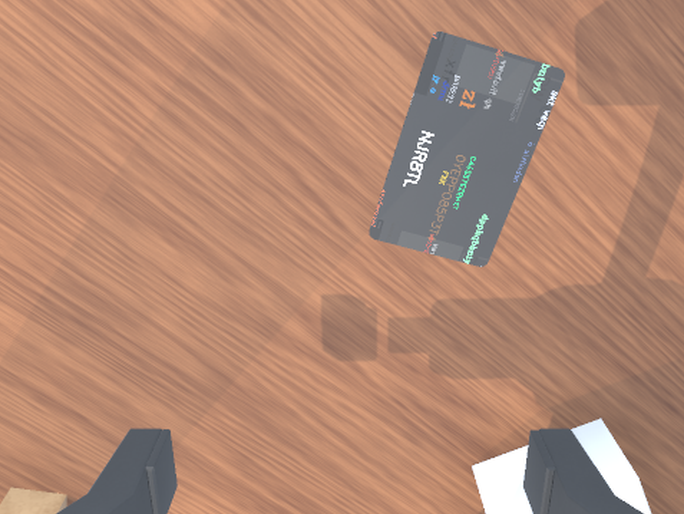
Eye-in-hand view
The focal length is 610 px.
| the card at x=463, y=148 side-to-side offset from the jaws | Right 5 centimeters. |
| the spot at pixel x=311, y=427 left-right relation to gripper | Left. |
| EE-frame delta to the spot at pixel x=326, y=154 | Left 1 centimeter, up 6 centimeters, forward 11 centimeters. |
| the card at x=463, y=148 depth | 25 centimeters. |
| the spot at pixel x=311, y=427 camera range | 30 centimeters. |
